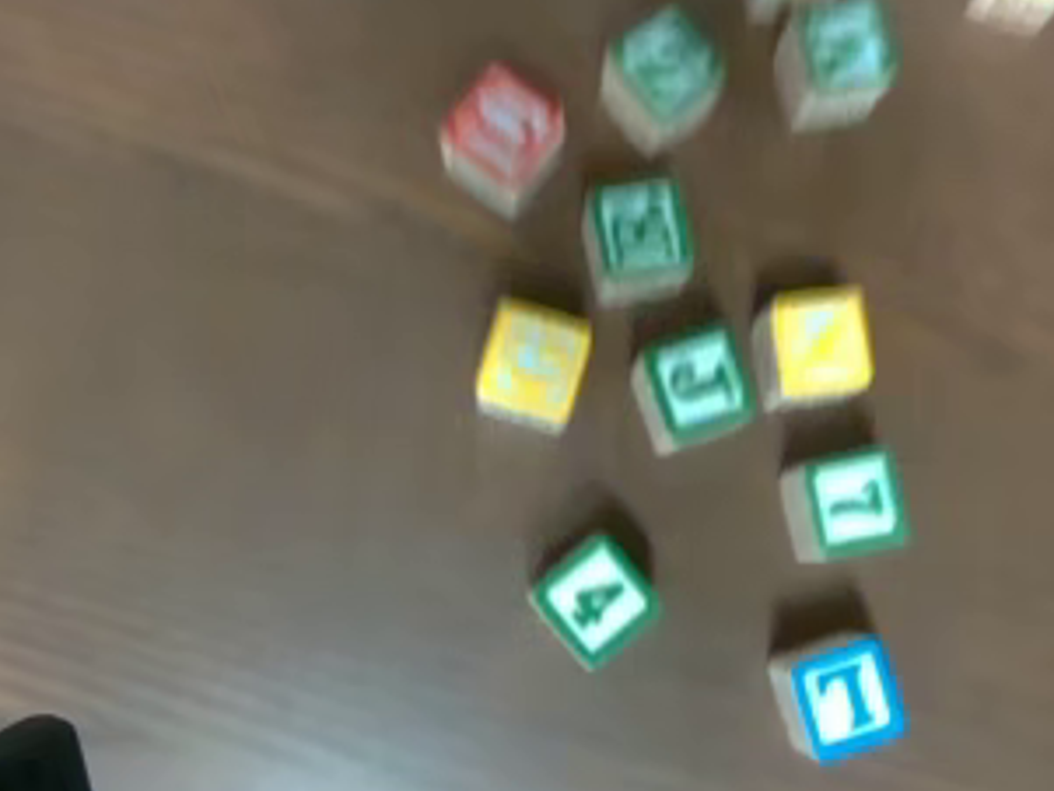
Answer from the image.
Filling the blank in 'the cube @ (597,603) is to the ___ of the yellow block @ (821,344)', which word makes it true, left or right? Left.
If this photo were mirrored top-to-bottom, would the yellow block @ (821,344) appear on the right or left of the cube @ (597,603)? Right.
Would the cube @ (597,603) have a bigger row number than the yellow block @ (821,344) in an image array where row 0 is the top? Yes.
